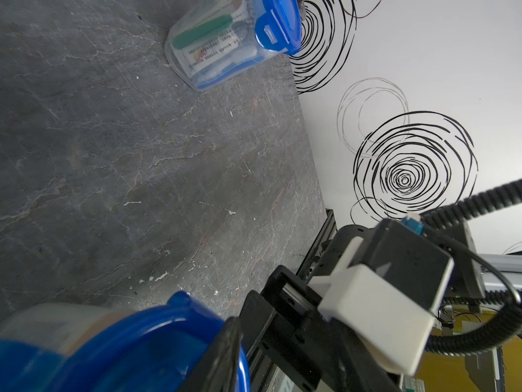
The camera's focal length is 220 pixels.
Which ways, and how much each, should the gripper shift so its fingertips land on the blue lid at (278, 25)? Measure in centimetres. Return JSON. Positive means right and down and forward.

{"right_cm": -0.5, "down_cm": -13.1, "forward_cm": 19.0}

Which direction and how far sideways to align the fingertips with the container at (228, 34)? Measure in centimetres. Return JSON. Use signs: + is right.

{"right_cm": -5.7}

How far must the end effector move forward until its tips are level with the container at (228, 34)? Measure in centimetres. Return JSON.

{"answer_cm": 21.0}

